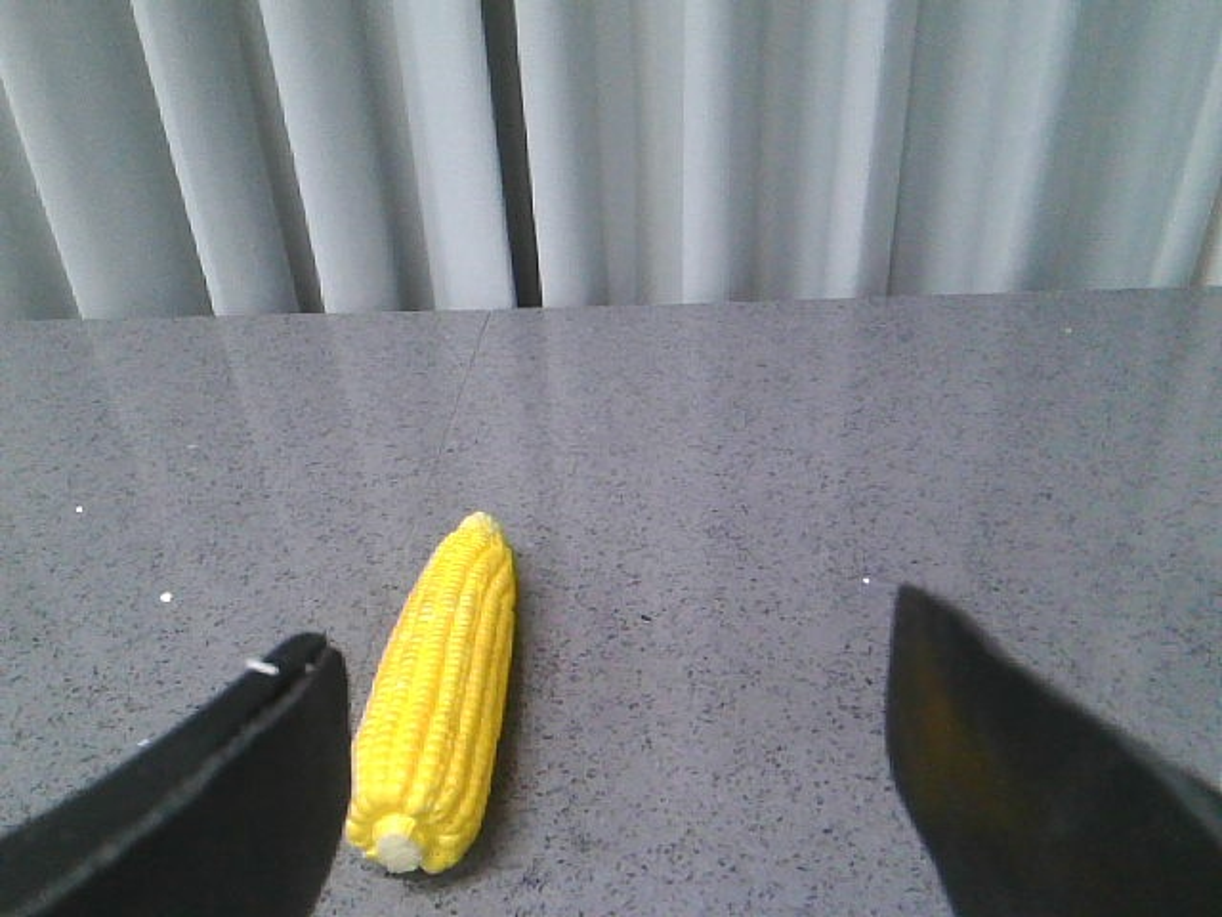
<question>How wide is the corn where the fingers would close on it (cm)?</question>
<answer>5.1 cm</answer>
